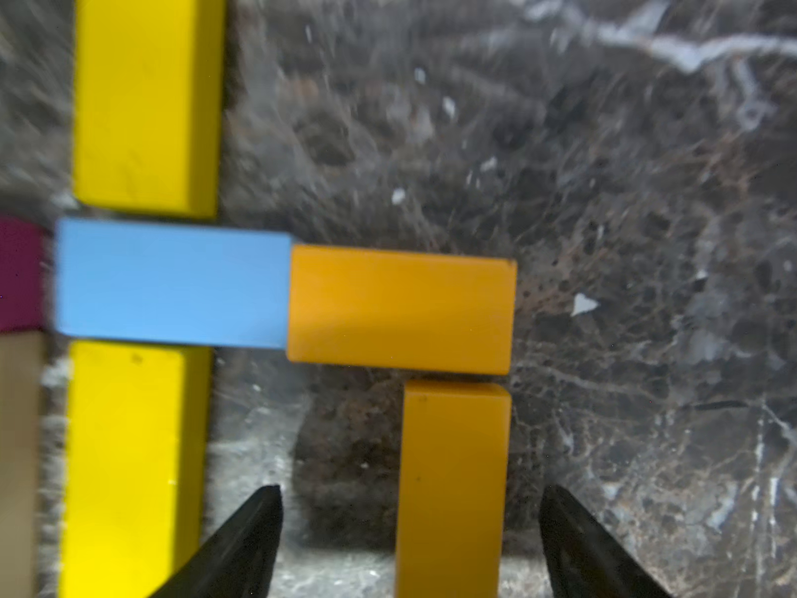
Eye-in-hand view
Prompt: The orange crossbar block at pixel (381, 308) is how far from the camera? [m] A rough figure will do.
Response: 0.09 m

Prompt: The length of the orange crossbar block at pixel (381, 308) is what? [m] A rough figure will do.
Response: 0.06 m

